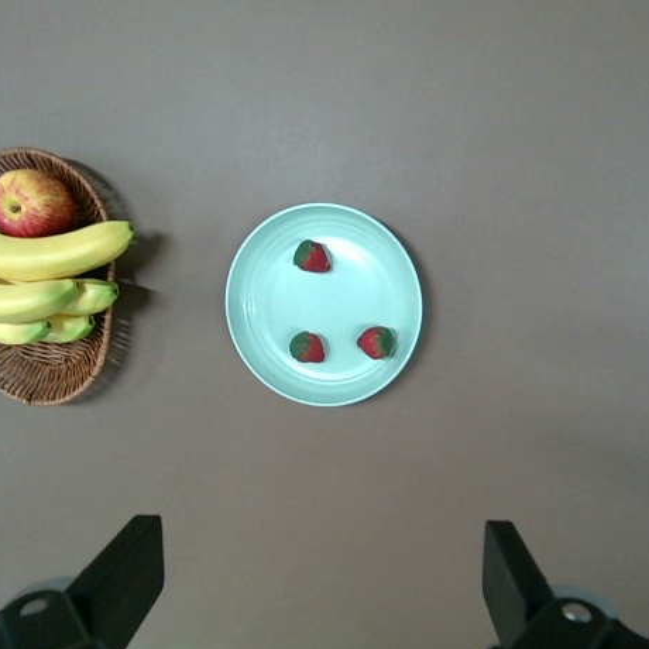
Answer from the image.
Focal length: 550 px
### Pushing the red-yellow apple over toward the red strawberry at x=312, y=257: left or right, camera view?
right

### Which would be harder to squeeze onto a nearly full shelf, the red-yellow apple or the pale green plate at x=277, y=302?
the pale green plate

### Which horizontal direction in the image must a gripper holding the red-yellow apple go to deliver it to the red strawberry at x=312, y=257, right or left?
right

